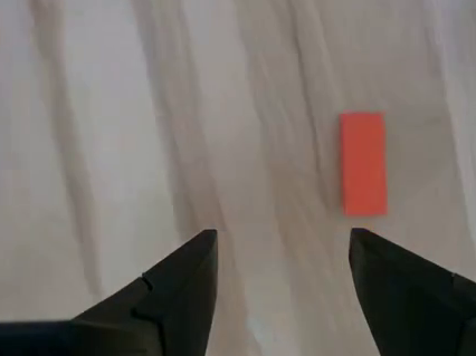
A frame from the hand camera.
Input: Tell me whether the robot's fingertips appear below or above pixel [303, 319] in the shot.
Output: Above.
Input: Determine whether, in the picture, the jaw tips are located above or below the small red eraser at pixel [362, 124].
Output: Below.
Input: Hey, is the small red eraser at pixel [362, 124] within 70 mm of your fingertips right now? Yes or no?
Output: No.
